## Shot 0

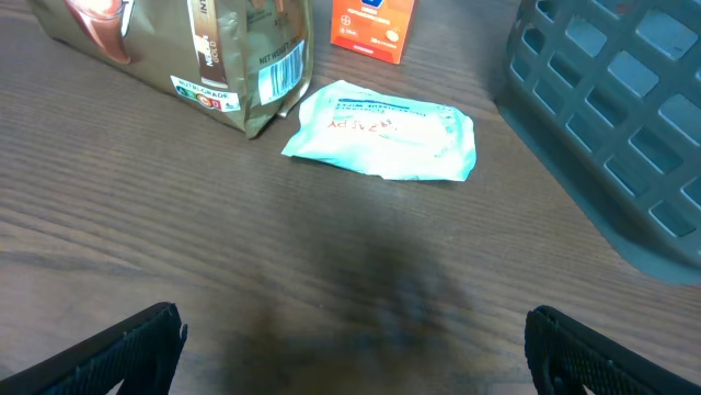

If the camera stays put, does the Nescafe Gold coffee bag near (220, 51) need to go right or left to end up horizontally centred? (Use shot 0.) right
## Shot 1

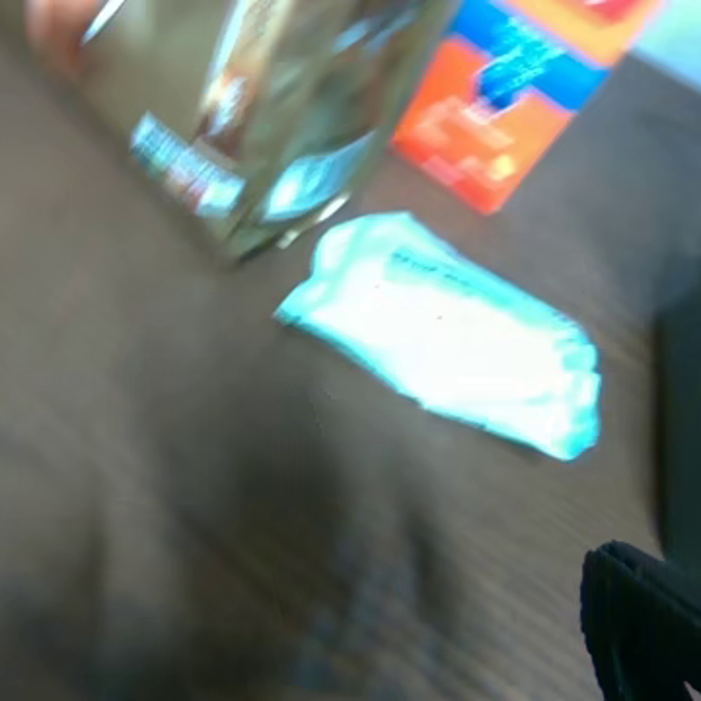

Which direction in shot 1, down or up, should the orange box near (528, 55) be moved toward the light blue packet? down
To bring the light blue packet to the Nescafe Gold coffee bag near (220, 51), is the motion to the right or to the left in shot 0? left
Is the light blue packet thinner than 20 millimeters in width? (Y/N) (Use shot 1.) N
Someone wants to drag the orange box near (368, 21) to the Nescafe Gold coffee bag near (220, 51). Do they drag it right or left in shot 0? left
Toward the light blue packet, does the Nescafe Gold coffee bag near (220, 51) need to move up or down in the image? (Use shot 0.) down
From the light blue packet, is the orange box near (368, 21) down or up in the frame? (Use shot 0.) up
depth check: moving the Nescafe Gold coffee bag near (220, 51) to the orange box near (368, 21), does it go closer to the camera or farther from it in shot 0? farther
